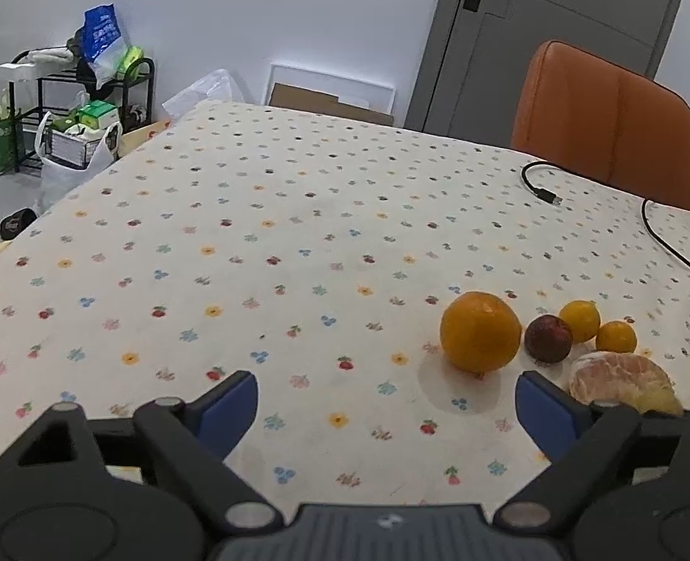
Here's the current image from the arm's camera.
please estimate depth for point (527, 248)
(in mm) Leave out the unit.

325

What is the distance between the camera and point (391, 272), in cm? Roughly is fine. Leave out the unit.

27

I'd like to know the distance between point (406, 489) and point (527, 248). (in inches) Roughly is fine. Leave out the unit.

9

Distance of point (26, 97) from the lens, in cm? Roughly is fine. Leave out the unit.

156

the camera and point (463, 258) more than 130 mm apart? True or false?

true

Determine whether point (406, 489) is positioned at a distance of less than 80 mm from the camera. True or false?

false

